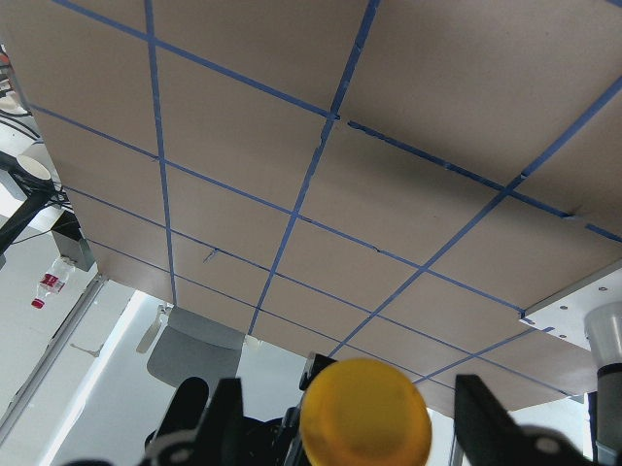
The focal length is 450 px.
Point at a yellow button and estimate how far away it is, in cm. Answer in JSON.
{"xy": [363, 417], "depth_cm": 12.8}
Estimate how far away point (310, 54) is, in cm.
49.8
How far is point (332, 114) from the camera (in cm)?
55.8
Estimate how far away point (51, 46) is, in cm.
61.4
